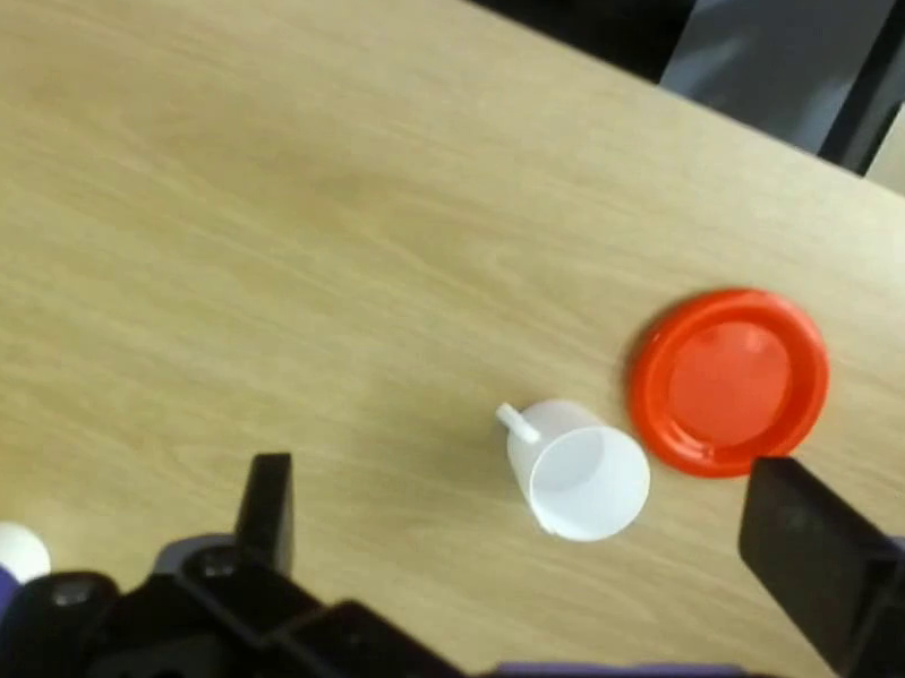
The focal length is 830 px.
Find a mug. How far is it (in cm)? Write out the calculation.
Pixel: (586, 482)
Edges: (557, 399), (604, 539)
Apparent span = √((604 − 557)² + (539 − 399)²) = 148 px
Actual span ≈ 9.5 cm
Depth = focal length × actual span / apparent span = 830 × 9.5 / 148 = 53.3 cm
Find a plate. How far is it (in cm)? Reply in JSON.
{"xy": [728, 383], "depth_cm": 56.9}
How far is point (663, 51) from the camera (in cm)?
122.2
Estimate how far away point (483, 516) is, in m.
0.591
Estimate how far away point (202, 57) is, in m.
0.516
